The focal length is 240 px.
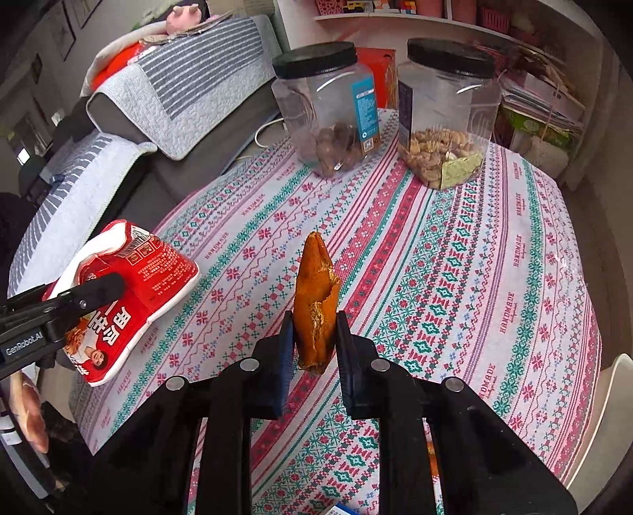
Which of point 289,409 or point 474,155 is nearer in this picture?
point 289,409

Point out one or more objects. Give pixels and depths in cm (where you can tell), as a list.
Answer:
- desk (455, 253): 21.3 cm
- clear jars (447, 107)
- tablecloth (474, 277): 19.6 cm

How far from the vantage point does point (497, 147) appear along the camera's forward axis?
271mm

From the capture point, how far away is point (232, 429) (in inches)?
1.88

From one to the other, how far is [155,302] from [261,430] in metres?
0.134

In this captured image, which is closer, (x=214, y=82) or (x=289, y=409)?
(x=289, y=409)

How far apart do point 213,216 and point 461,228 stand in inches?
11.95

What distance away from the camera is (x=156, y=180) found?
0.525 meters

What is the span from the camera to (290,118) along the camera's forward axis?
256 millimetres

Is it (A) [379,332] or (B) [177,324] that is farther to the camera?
(B) [177,324]

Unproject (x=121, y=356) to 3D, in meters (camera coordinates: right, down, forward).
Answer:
(-0.150, 0.075, 0.131)

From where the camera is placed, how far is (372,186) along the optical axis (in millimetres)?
274

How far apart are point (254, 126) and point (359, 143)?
0.711 m

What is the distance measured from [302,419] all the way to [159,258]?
0.166 metres

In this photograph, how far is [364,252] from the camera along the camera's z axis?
0.234m

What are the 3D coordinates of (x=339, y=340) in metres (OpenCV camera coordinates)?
(0.009, 0.033, 0.094)

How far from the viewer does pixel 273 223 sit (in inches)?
10.82

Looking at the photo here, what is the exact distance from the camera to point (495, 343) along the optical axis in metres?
0.159
